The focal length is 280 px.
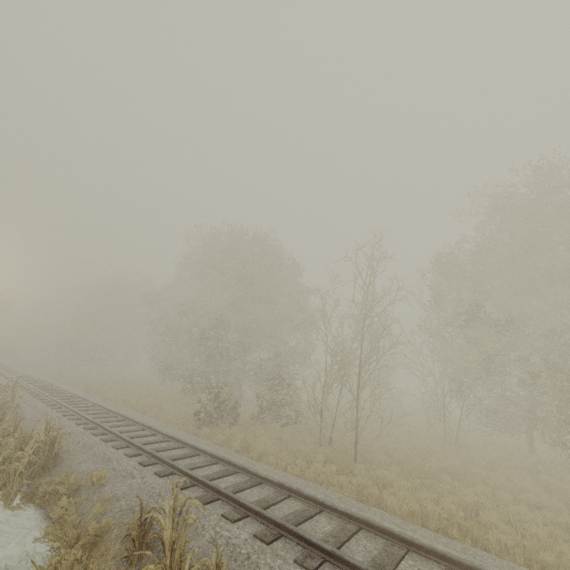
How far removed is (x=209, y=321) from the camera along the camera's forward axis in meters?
26.1

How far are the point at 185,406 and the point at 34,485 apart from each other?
43.8 ft

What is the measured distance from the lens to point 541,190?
16141 mm

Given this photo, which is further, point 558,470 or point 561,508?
point 558,470

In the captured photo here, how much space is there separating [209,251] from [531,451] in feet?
91.5

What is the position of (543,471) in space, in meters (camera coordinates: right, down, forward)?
(11.54, 8.32, 12.71)

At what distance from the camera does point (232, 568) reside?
4934 mm

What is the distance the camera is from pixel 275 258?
25719 millimetres

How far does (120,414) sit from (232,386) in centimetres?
1222

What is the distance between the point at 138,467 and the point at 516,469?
14619 mm

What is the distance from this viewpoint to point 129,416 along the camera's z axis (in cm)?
1366

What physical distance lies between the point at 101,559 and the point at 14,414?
11.8 m

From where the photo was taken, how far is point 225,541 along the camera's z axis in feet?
18.1

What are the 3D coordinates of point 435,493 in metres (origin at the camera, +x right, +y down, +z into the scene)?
(4.61, 6.42, 8.76)

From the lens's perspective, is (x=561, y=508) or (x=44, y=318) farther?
(x=44, y=318)

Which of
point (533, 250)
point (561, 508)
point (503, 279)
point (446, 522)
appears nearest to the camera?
point (446, 522)

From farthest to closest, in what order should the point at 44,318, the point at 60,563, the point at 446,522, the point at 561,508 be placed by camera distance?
the point at 44,318, the point at 561,508, the point at 446,522, the point at 60,563

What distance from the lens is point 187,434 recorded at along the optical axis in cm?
1301

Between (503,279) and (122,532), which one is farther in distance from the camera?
(503,279)

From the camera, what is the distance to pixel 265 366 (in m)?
22.5
